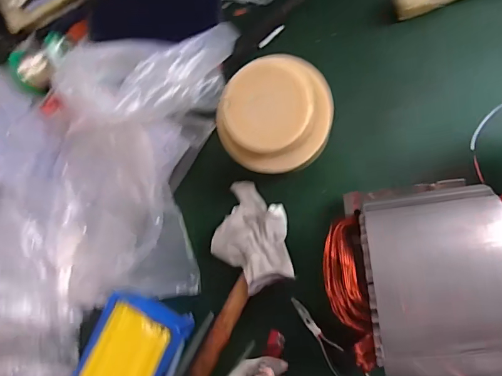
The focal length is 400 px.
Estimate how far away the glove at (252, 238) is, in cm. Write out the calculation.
Opposite edges: (249, 181), (250, 296)
Physical size ≈ 13.8 cm
Apparent size = √((250 - 249)² + (296 - 181)²) = 115 px
Distance from the camera = focal length × physical size / apparent size = 400 × 13.8 / 115 = 48.0 cm
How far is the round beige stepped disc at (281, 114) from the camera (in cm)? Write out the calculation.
Opposite edges: (275, 54), (275, 174)
Physical size ≈ 11.7 cm
Apparent size = 174 - 54 = 120 px
Distance from the camera = focal length × physical size / apparent size = 400 × 11.7 / 120 = 39.0 cm
